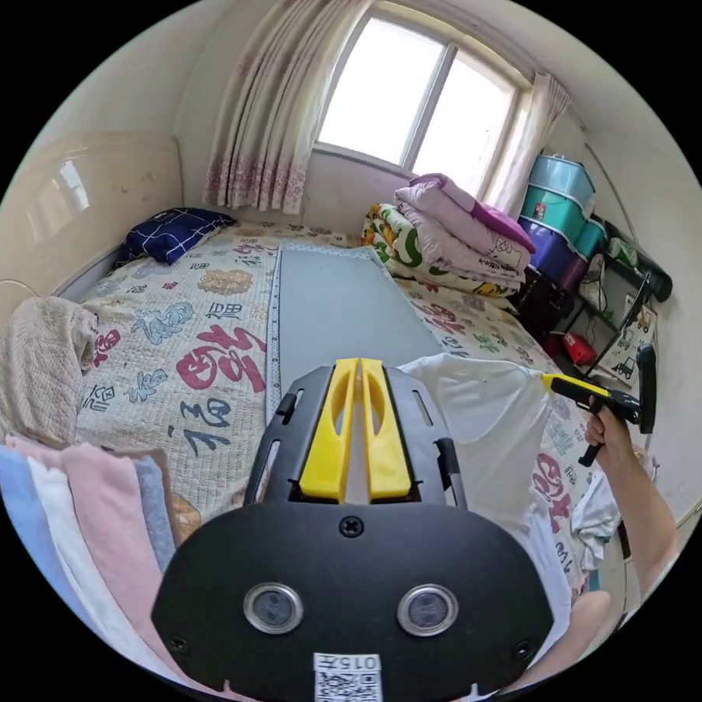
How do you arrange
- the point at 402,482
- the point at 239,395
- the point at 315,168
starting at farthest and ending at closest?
1. the point at 315,168
2. the point at 239,395
3. the point at 402,482

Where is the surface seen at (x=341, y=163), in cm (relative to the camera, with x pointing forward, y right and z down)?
(118.9, -7.1, -130.6)

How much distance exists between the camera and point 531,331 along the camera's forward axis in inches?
58.95

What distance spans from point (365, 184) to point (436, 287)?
957 mm

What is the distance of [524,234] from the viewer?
0.989 metres

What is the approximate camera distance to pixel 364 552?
0.038m

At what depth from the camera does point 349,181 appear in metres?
1.289

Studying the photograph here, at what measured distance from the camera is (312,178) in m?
1.229

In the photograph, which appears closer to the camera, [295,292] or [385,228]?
[295,292]

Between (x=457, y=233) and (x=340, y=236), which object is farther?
(x=340, y=236)

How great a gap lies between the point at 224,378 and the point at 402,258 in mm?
982

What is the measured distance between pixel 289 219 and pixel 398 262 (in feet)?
3.094

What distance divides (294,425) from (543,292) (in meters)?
2.141

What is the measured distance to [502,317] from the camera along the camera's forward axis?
3.840 ft

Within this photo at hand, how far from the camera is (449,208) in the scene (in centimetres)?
86.2

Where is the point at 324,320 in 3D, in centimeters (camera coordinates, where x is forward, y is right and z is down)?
(62.0, -7.6, -8.7)

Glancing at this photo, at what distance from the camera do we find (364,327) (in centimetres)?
64.5

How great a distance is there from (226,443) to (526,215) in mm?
2412

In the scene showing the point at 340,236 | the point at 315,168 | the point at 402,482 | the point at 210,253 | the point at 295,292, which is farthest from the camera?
the point at 340,236

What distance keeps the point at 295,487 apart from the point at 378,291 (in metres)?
0.871

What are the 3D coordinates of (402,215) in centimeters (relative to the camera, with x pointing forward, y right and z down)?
(104.2, 28.1, -74.3)

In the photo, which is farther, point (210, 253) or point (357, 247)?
point (357, 247)

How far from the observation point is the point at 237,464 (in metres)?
0.303
